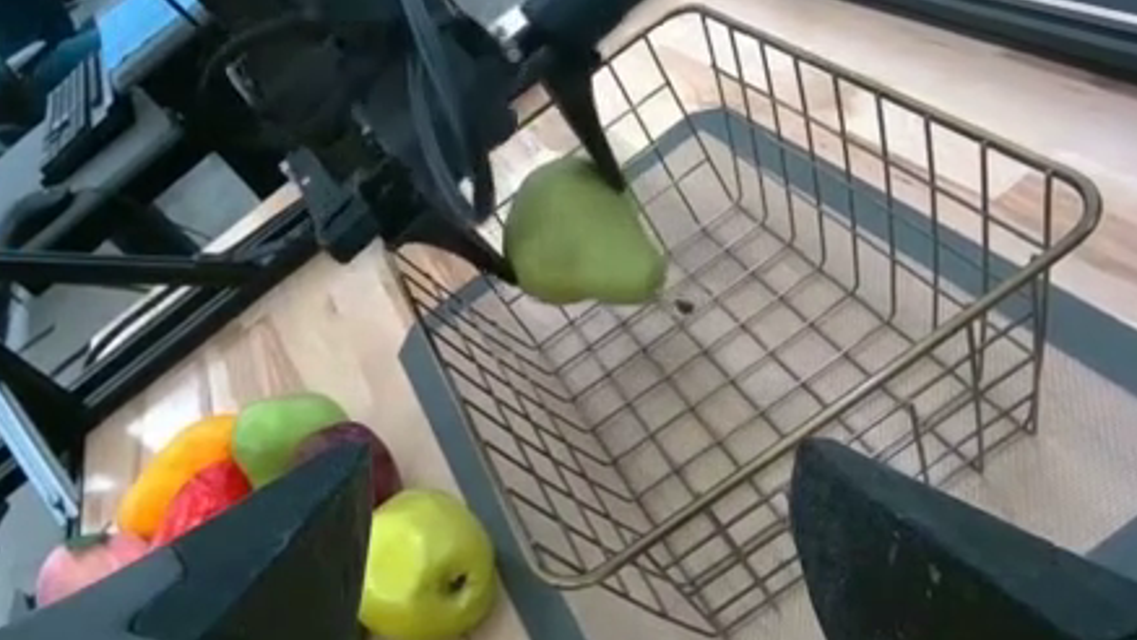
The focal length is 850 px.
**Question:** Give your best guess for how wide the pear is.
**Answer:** 7.3cm

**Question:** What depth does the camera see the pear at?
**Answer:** 42.7cm

